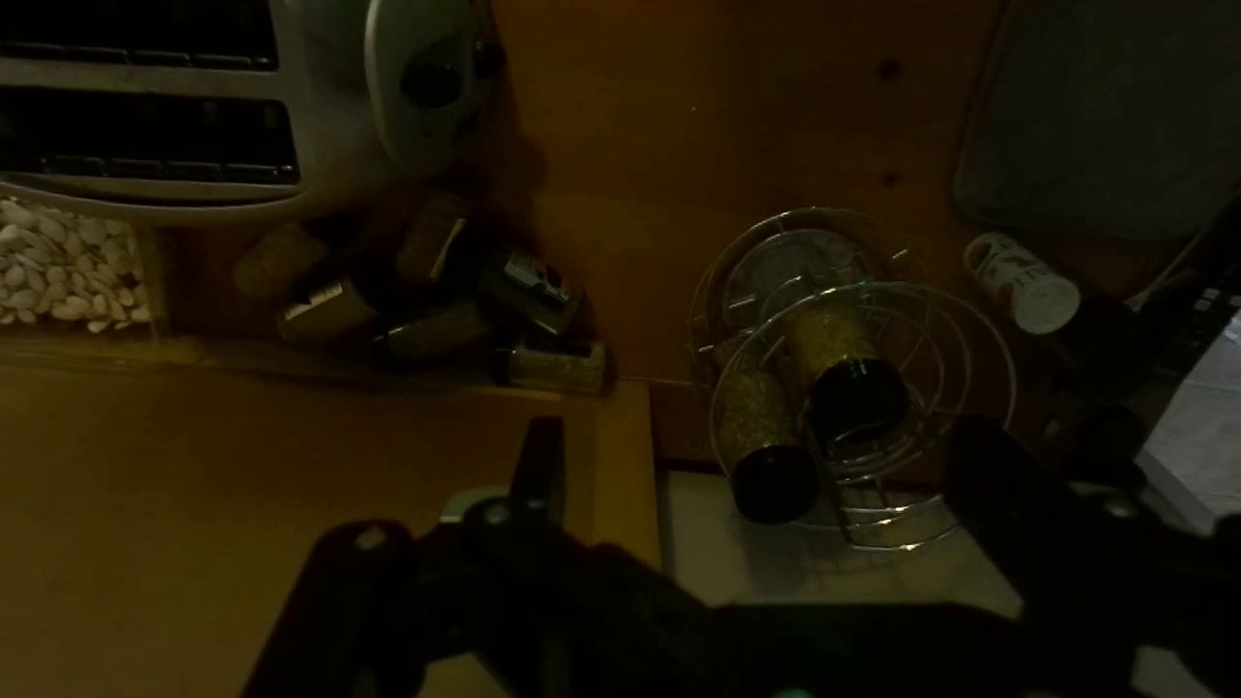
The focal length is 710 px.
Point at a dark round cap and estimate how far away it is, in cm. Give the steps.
Pixel: (773, 481)
Edges: (734, 496), (816, 473)
Size in pixels = √((816 - 734)² + (496 - 473)²) = 85 px
Physical size ≈ 4.4 cm
Depth = focal length × physical size / size in pixels = 710 × 4.4 / 85 = 36.8 cm
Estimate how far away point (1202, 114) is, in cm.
48.8
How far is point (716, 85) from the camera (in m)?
0.49
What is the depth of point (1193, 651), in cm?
11.5
